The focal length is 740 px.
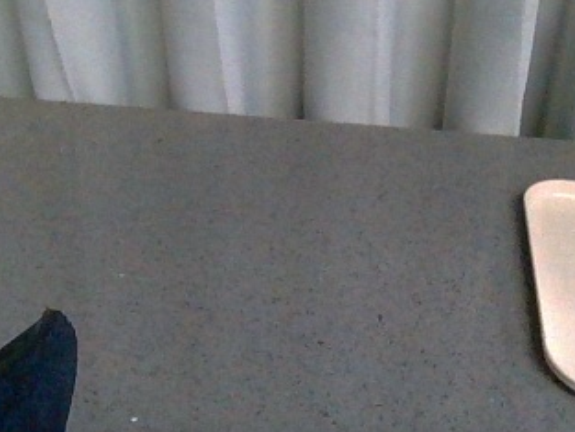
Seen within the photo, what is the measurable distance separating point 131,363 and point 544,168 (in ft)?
1.268

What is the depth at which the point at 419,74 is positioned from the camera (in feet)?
2.212

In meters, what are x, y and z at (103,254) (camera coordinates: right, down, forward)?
(-0.129, 0.027, 0.519)

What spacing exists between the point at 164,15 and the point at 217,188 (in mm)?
181

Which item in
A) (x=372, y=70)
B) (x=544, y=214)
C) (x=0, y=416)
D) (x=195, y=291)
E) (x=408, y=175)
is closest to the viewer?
(x=0, y=416)

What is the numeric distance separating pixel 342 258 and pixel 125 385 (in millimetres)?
175

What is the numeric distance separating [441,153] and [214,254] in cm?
24.4

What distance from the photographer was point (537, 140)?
0.665 metres

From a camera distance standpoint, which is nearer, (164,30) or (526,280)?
(526,280)

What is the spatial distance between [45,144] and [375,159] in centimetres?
29.7

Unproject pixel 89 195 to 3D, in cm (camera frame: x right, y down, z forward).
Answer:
(-15.8, -1.7, 58.8)

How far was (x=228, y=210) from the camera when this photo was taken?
1.865 feet

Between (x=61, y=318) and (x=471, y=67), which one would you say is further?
(x=471, y=67)

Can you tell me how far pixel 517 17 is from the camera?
593 millimetres

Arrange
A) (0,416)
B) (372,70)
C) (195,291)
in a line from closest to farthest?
(0,416) < (195,291) < (372,70)

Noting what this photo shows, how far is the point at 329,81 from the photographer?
66.8 centimetres

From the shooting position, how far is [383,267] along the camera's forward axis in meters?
0.505

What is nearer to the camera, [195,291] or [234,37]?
[195,291]

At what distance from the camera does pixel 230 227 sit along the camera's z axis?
1.799 ft

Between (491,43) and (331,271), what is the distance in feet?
0.845

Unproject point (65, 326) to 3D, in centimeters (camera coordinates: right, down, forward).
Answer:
(-3.0, 1.5, 9.9)

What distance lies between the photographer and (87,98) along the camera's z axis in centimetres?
72.0

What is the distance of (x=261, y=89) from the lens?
71.2 cm
